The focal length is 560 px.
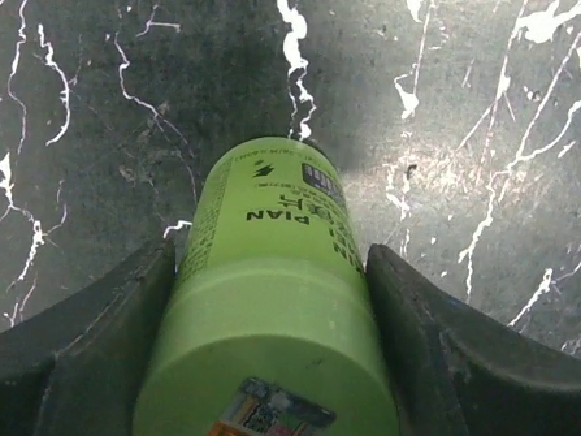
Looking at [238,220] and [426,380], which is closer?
[426,380]

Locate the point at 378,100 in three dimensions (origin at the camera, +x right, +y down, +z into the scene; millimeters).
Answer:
(29, -39, 184)

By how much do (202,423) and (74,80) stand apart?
0.13 meters

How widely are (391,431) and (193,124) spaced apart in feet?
0.40

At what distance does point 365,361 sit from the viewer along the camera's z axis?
0.329 ft

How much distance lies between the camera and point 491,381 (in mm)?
65

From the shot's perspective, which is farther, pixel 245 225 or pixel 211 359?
pixel 245 225

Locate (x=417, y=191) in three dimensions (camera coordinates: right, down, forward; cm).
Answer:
(4.4, -0.9, 19.8)

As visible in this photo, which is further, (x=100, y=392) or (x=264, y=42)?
(x=264, y=42)

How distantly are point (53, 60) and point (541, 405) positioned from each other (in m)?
0.17

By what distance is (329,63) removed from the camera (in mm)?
179

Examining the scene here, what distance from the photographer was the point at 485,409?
67 mm

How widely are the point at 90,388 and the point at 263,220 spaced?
0.184 feet

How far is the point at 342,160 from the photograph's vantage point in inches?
7.60

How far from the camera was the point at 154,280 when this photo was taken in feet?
0.40

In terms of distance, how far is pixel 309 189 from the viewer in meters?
0.15

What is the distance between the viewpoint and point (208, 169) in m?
0.20
